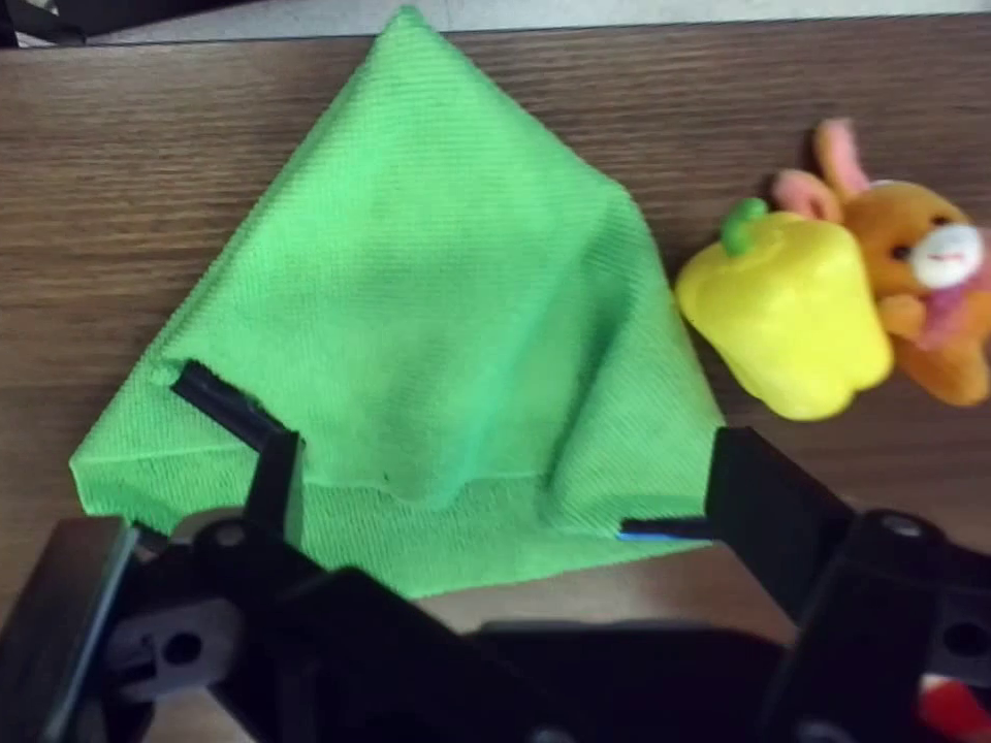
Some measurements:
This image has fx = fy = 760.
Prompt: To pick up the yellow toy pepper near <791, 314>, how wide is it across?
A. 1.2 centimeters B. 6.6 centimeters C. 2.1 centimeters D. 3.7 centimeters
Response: B

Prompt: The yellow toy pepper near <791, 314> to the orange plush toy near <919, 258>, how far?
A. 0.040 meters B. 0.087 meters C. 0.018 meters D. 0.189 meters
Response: A

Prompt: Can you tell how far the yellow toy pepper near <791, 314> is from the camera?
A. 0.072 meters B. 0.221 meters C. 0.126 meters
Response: B

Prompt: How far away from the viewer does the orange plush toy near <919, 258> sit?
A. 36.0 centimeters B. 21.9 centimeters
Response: B

